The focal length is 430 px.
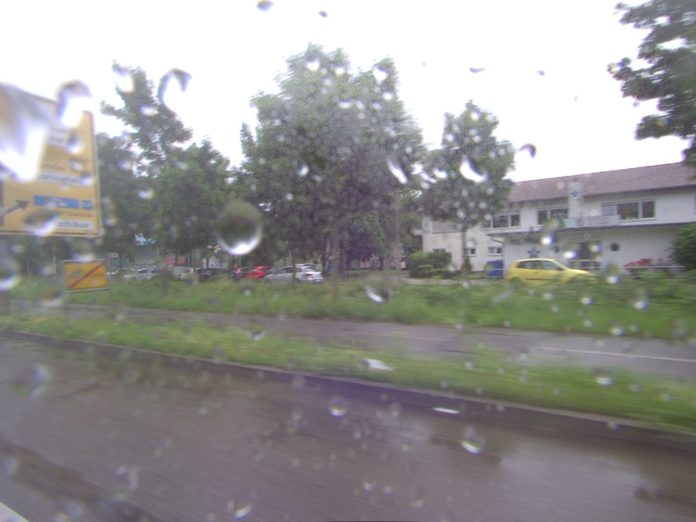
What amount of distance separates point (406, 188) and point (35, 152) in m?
11.6

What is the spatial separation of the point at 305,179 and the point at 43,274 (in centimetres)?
699

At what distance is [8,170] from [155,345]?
9540 mm

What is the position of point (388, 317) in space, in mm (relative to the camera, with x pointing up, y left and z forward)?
(-1332, -1006, 10387)

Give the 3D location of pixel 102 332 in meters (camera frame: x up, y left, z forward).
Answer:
(-1.41, 5.04, 9.05)

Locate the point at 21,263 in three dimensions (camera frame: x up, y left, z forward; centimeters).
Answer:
(-6, 710, 966)

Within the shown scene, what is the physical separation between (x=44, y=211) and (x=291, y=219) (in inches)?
395

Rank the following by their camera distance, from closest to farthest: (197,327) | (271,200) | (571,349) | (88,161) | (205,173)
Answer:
(571,349), (197,327), (88,161), (205,173), (271,200)

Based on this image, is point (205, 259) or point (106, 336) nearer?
point (106, 336)

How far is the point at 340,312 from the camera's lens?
11.3 m

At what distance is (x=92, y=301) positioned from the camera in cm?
1906

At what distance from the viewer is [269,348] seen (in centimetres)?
690

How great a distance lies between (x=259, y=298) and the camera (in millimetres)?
13250

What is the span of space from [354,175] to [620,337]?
679cm

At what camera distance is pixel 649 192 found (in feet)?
102

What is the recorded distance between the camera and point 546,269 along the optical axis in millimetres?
18706

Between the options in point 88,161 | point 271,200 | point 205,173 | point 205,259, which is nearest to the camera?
point 88,161

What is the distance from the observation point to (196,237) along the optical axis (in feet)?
98.3

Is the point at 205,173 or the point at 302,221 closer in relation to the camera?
the point at 205,173

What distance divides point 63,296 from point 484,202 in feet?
43.9

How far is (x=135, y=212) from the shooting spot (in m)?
16.6

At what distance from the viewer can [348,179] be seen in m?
11.3

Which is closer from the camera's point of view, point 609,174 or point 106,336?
point 106,336
